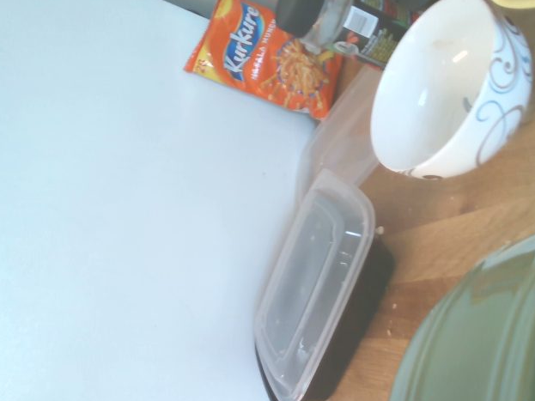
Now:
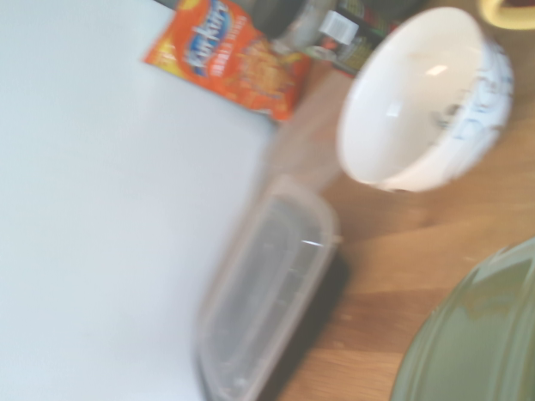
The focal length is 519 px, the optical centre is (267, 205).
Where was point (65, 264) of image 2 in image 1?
[126, 262]
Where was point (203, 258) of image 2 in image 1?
[254, 255]
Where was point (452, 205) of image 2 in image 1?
[487, 190]
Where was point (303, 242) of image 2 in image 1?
[346, 233]
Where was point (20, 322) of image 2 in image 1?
[87, 315]
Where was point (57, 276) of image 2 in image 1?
[119, 273]
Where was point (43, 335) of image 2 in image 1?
[108, 327]
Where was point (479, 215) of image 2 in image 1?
[514, 198]
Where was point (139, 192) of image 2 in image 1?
[191, 194]
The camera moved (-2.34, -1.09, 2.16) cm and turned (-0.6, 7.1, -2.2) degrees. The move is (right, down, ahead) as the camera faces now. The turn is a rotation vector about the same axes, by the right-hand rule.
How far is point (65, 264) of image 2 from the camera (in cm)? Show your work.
Match in image 1: (126, 262)
Lens distortion: small
With the camera's turn undone = (126, 262) rotated by (0.6, -7.1, 2.2) degrees = (52, 252)
Shift in x = 52 - 65 = -13 px
Pixels from centre = 52 - 267 = -215 px
Depth = (focal length * move right - pixels from centre * move ahead) / shift = (519 * (-2.34) - (-215) * 2.16) / (-13) = (-1214.46 - (-464.4)) / (-13) = -750.06 / (-13) = 57.7 cm
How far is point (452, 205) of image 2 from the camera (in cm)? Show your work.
Match in image 1: (487, 190)
Lens distortion: small
With the camera's turn undone = (487, 190) rotated by (0.6, -7.1, 2.2) degrees = (415, 192)
Shift in x = 415 - 452 = -37 px
Pixels from centre = 415 - 267 = 148 px
Depth = (focal length * move right - pixels from centre * move ahead) / shift = (519 * (-2.34) - 148 * 2.16) / (-37) = (-1214.46 - 319.68) / (-37) = -1534.14 / (-37) = 41.5 cm
